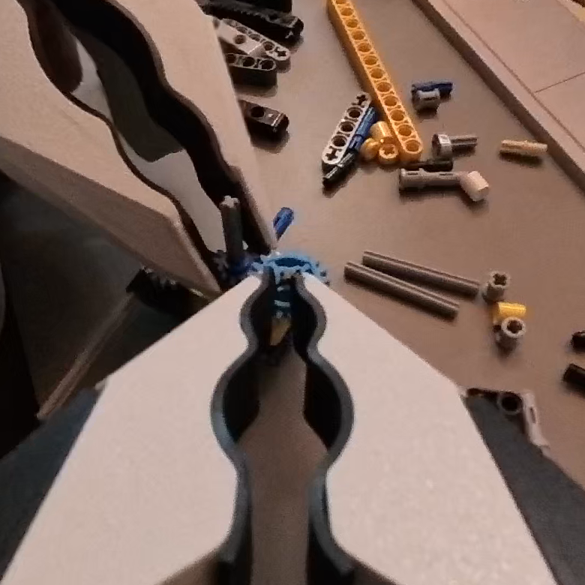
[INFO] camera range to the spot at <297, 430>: 17.9 cm
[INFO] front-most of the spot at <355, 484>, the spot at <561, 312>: the spot at <355, 484>
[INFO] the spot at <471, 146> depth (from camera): 23.5 cm
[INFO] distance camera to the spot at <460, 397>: 9.4 cm
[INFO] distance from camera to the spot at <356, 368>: 10.0 cm
